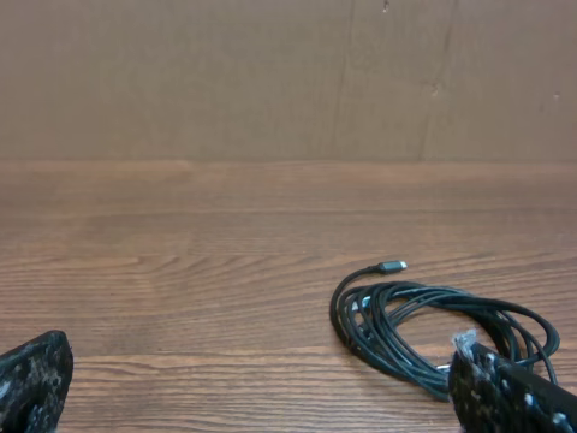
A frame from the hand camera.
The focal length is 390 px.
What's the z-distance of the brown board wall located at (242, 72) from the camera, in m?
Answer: Approx. 0.551 metres.
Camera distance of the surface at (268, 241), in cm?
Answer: Approx. 42.5 centimetres.
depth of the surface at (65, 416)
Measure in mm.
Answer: Approx. 239 millimetres.
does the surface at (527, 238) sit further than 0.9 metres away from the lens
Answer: No.
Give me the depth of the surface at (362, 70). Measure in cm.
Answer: Approx. 57.2 centimetres.
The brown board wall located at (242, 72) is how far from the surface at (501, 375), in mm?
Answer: Approx. 538 millimetres.
